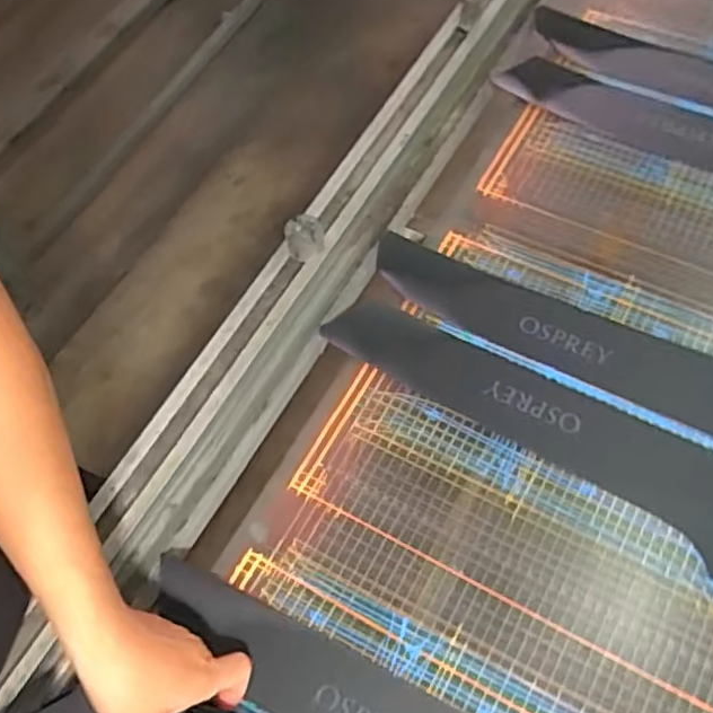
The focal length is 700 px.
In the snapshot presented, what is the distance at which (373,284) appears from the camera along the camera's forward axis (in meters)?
0.72

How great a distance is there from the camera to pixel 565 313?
27.73 inches

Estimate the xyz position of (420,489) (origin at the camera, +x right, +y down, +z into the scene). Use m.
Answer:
(0.057, 0.121, 0.619)

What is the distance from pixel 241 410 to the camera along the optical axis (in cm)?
66.4

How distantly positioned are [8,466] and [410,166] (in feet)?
1.88

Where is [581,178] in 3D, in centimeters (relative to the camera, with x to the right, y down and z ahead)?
(24.9, -19.3, 79.5)

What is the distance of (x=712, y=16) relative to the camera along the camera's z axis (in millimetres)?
905

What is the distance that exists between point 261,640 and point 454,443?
24.2 cm

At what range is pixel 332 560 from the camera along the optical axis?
590mm

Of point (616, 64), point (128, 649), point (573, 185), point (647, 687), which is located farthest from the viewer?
point (616, 64)

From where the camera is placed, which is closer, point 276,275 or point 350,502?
point 350,502

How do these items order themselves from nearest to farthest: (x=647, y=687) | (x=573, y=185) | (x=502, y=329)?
(x=647, y=687) < (x=502, y=329) < (x=573, y=185)

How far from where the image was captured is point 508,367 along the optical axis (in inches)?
26.60

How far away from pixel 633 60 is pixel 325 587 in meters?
0.73

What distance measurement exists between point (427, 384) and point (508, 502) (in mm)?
136

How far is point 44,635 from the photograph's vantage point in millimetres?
542

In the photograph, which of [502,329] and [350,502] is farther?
[502,329]

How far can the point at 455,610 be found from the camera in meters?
0.56

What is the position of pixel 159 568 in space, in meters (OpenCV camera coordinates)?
(-0.170, 0.183, 0.584)

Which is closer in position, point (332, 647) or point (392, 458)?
point (332, 647)

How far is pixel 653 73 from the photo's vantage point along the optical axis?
0.87m

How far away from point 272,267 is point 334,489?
232 millimetres

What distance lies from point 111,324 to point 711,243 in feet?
4.38
